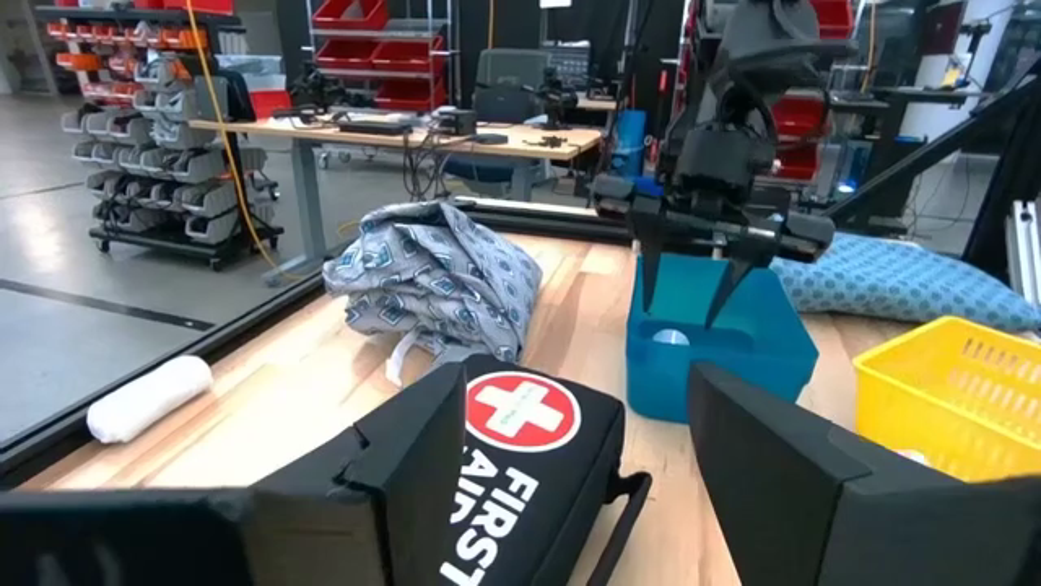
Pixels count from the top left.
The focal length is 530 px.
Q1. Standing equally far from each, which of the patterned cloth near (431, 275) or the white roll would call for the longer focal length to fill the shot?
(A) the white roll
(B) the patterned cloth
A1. (A)

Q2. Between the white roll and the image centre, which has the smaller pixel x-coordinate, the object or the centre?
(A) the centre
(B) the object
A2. (B)

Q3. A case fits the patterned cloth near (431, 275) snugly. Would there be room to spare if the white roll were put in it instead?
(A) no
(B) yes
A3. (B)

